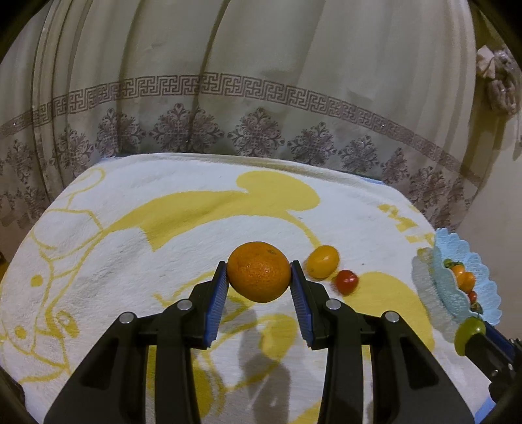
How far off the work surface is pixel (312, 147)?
Approx. 37mm
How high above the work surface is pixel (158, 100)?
Approx. 104mm
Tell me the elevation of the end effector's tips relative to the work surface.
Approx. 71mm
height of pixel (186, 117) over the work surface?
Approx. 65mm
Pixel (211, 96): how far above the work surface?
Approx. 122mm
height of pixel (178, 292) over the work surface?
Approx. 0mm
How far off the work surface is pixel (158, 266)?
Approx. 0mm
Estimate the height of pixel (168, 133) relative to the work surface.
Approx. 22mm
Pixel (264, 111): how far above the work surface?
Approx. 102mm
